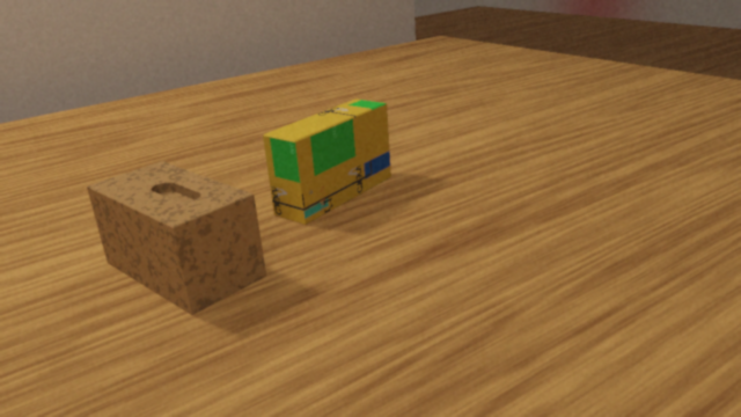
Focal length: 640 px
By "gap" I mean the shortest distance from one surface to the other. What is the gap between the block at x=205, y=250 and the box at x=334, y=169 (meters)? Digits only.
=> 0.051
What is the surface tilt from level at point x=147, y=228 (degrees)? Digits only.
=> 90
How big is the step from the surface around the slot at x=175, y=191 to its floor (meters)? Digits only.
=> 0.005
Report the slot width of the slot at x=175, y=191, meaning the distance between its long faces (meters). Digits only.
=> 0.013
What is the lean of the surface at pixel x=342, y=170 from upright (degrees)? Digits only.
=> 0
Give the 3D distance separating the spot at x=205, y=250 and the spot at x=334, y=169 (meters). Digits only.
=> 0.119
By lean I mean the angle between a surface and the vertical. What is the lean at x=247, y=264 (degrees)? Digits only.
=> 0
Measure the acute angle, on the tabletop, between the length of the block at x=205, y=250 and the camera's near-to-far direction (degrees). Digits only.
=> 45
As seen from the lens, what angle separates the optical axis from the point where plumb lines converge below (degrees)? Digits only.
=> 66
